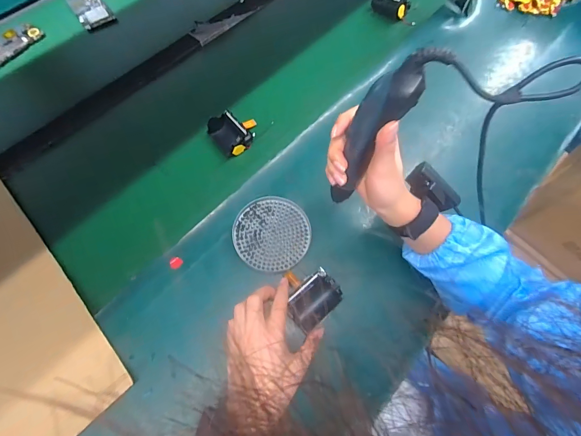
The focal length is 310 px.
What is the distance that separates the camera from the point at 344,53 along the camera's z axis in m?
0.643

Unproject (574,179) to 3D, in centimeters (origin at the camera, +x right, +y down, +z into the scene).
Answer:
(55.1, -7.6, 60.6)

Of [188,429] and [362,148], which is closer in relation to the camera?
[362,148]

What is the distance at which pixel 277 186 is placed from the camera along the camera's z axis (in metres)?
0.506

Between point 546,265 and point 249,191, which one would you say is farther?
point 546,265

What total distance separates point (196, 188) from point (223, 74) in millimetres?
346

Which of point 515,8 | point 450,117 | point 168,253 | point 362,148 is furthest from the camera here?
point 515,8

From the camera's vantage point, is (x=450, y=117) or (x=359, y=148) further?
(x=450, y=117)

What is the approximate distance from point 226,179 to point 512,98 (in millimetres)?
385

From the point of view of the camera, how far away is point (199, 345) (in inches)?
17.34

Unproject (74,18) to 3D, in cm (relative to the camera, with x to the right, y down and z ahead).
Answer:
(-44.5, -41.2, 64.6)

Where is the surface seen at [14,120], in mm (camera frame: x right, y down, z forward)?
(-565, -200, 641)

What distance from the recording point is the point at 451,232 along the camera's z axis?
39.4 centimetres

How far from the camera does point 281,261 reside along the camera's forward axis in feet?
1.500

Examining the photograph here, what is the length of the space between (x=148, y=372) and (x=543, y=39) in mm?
1000

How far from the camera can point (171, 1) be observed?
0.709 meters

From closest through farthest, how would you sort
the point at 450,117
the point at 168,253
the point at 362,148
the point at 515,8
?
the point at 362,148 → the point at 168,253 → the point at 450,117 → the point at 515,8

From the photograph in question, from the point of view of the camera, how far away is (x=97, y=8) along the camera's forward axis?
0.661 m

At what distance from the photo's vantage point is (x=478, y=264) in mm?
389

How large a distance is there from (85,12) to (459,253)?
2.748ft

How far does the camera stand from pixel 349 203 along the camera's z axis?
0.497 metres

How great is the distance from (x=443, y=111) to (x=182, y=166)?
0.497 m

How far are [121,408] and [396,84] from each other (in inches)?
18.59
